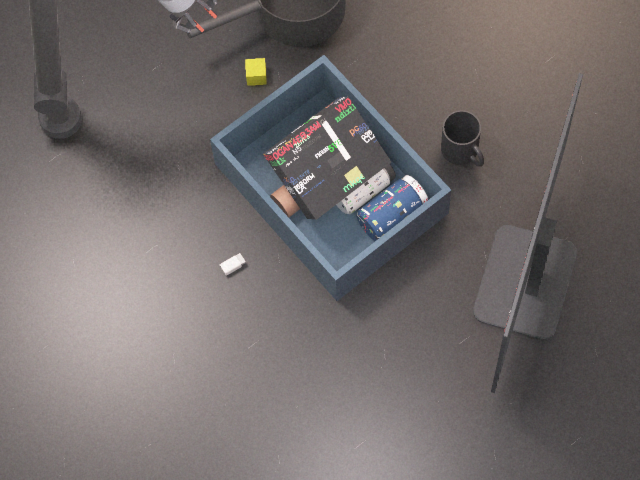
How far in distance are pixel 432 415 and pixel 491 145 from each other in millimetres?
601

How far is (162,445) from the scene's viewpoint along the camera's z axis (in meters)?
3.38

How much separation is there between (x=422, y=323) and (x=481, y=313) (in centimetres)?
12.0

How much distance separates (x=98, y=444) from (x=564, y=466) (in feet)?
2.99

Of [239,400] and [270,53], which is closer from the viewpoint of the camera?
[239,400]

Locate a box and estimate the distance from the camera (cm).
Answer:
(327, 158), 342.3 cm

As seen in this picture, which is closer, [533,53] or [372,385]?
[372,385]

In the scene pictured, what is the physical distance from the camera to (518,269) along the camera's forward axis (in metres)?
3.49

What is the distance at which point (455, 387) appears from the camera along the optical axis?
134.15 inches

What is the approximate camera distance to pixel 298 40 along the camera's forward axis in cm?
367.6

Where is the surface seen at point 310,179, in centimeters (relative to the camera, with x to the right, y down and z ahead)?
(-1.9, -12.0, 341.4)

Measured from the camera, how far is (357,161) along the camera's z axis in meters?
3.44

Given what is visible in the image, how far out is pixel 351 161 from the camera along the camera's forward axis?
344.0 cm

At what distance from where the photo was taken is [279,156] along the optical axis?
3391mm

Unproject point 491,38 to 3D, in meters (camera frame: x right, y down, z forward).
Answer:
(0.369, -0.433, 3.700)

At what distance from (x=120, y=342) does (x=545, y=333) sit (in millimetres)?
852

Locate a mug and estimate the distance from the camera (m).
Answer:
(461, 138), 3.608 m

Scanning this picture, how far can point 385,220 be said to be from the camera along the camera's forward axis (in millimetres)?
3462
